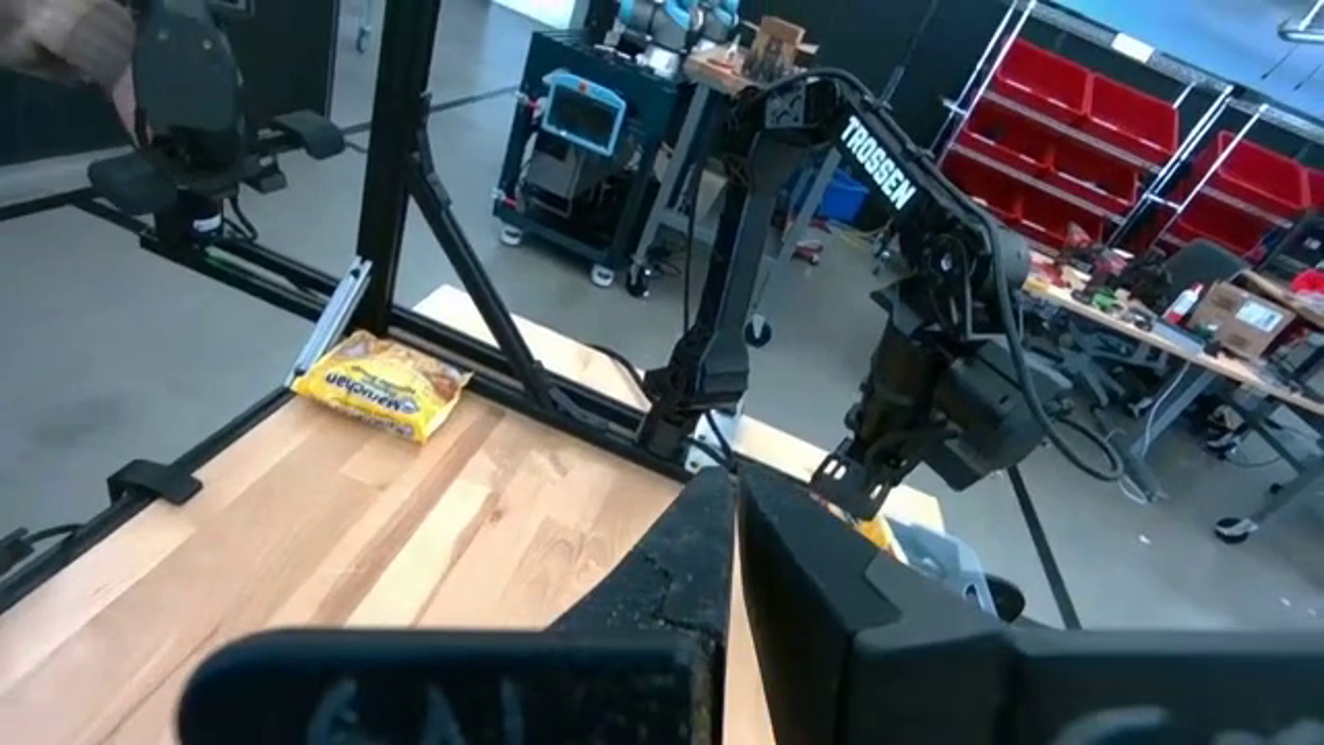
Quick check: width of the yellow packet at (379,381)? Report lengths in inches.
around 5.4 inches
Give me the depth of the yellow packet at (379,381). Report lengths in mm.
around 672 millimeters
